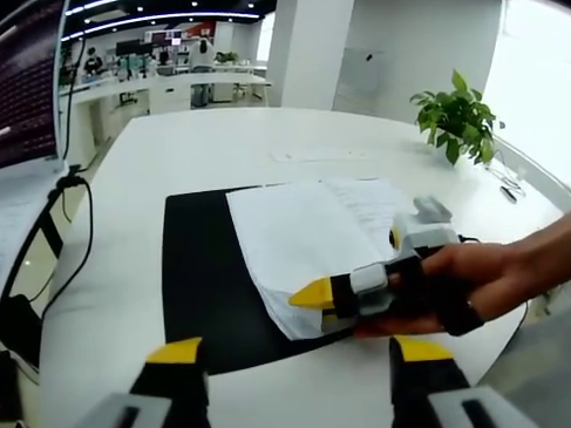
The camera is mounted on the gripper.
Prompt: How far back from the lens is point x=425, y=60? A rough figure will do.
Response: 211 centimeters

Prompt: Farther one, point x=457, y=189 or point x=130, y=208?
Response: point x=457, y=189

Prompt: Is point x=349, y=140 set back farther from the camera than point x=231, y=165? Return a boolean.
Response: true

